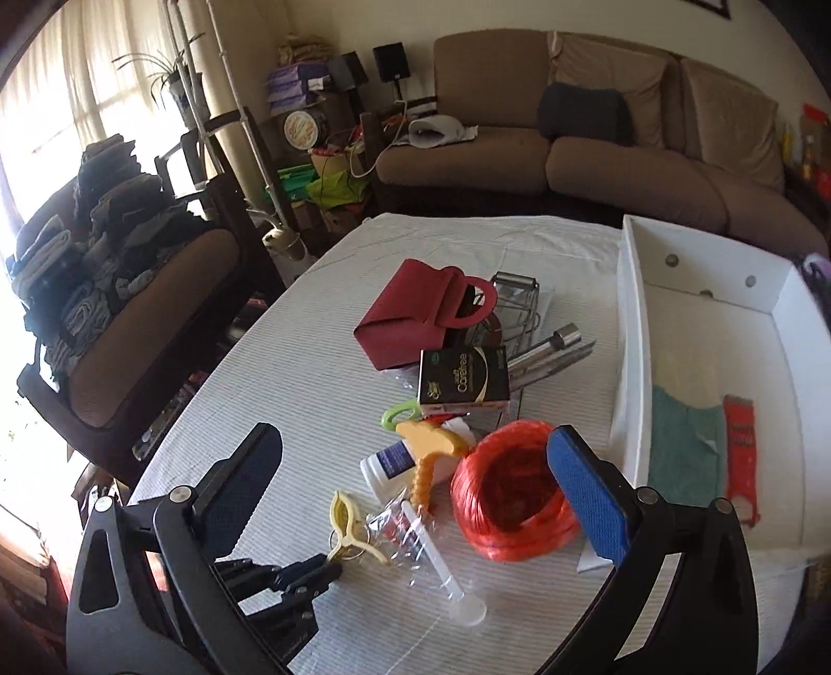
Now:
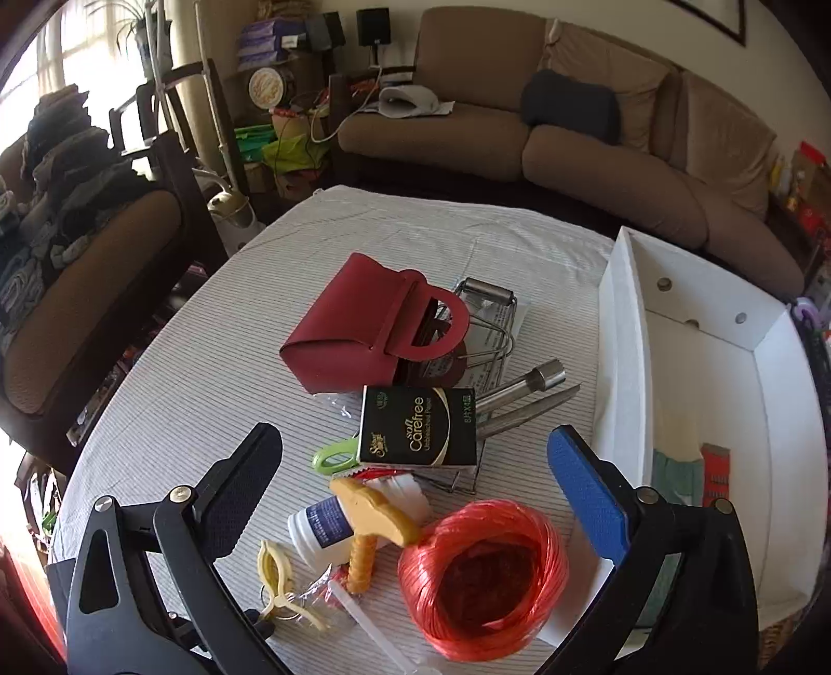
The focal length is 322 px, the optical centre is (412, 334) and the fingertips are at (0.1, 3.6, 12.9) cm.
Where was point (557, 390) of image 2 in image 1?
[575, 348]
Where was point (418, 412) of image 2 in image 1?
[463, 364]
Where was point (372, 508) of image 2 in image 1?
[429, 432]
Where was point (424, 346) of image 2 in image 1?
[464, 317]
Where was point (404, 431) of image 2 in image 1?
[453, 378]
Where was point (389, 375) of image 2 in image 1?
[440, 341]
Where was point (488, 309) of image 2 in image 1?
[518, 296]
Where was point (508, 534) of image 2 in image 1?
[537, 442]
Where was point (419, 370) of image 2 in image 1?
[464, 341]
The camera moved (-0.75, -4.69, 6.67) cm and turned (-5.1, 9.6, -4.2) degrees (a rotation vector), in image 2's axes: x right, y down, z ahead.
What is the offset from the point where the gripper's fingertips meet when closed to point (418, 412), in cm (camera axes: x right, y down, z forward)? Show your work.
Match in image 1: (463, 364)
Lens distortion: small
With the camera's turn undone = (463, 364) rotated by (5.1, -9.6, 4.2) degrees = (407, 337)
Parallax in y = 337 − 412 = -75 px
Pixels from centre = 337 − 334 = 3 px
Depth = (focal length × move down − pixels from centre × move ahead) ÷ parallax = (322 × (-4.69) − 3 × 6.67) ÷ (-75) = (-1510.18 − 20.01) ÷ (-75) = -1530.19 ÷ (-75) = 20.4 cm
Right of the camera = (x − centre x) × depth ÷ focal length = (418 − 412) × 20.4 ÷ 322 = 0.4 cm
Down from the camera = (y − centre y) × depth ÷ focal length = (412 − 334) × 20.4 ÷ 322 = 4.9 cm
From the fingertips = (right, down, depth) − fingertips = (0.4, 4.9, 20.4) − (0.1, 3.6, 12.9) = (0.3, 1.3, 7.5) cm
Between the fingers? no
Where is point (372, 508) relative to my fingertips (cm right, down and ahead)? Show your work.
Match in image 1: (429, 432)
Lens distortion: too large to triangulate
Depth ≈ 15.7 cm
Right of the camera ≈ -2.2 cm
Down from the camera ≈ 9.5 cm
From the fingertips = (right, down, depth) − fingertips = (-2.2, 9.5, 15.7) − (0.1, 3.6, 12.9) = (-2.3, 5.9, 2.8) cm
Between the fingers? no
